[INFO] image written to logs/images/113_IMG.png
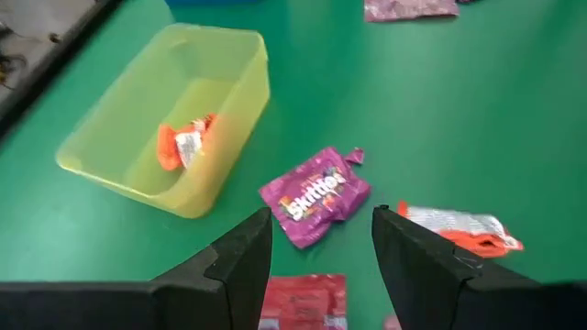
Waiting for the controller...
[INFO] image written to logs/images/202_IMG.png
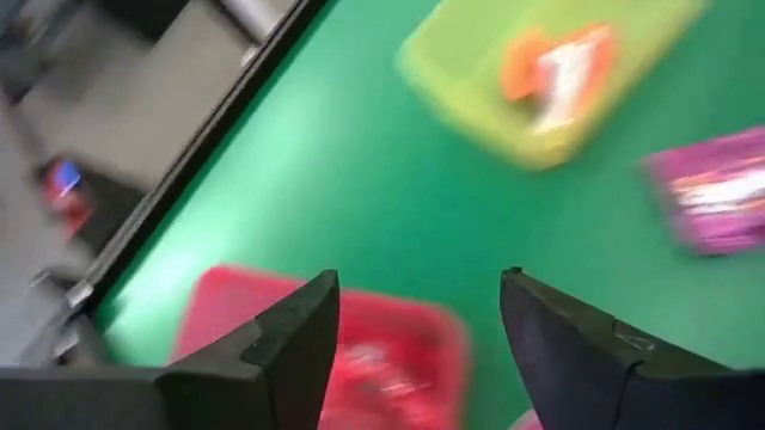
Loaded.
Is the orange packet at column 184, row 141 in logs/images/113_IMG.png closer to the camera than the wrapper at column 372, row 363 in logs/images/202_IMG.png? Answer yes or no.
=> No
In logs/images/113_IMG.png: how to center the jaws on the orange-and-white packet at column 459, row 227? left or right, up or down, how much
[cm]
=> Right: 10.7 cm, then down: 5.8 cm
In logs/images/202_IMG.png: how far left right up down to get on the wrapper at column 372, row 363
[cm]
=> Left: 1.8 cm, then down: 10.6 cm
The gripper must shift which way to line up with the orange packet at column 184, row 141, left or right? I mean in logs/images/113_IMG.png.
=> Left
